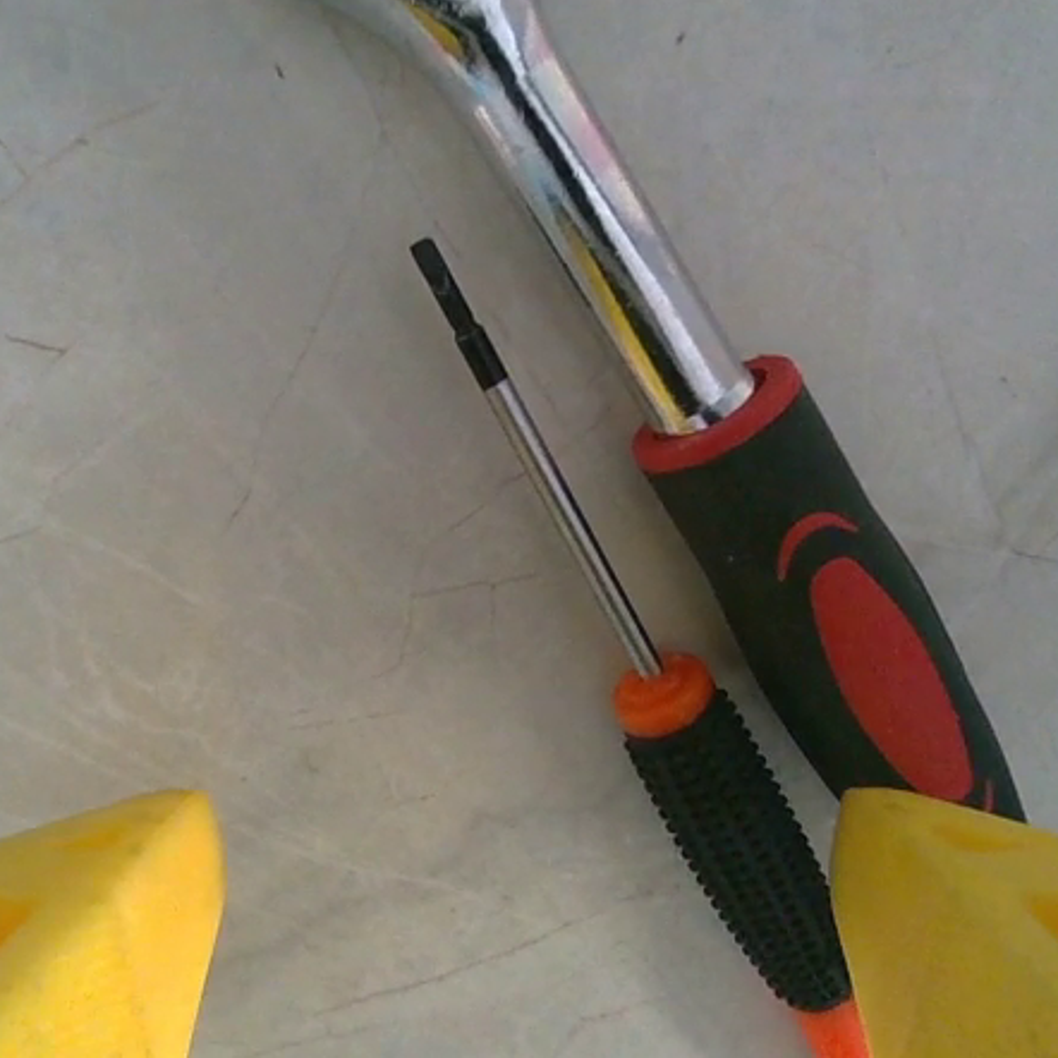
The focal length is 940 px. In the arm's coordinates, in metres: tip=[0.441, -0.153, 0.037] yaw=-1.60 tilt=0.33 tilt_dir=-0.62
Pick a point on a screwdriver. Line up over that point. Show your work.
Screwdriver: pixel (659, 695)
Spot straight below the gripper: (504, 775)
Offset right in the picture ≈ 0.016 m
Offset up in the picture ≈ 0.012 m
Picture right, in the arm's axes = (cos(yaw), sin(yaw)) = (cos(-1.60), sin(-1.60)) = (-0.029, -1.000)
Picture up, in the arm's axes = (-sin(yaw), cos(yaw)) = (1.000, -0.029)
Move = offset right × picture right + offset up × picture up = 0.016 × (-0.029, -1.000) + 0.012 × (1.000, -0.029) = (0.012, -0.016) m
Target = tip + move = (0.441, -0.153) + (0.012, -0.016) = (0.453, -0.169) m
Distance to move = √(0.012² + (-0.016)²) = 0.02000 m
Lined up before the move (within 0.02 m)? 0.02000 ≥ 0.02, so no
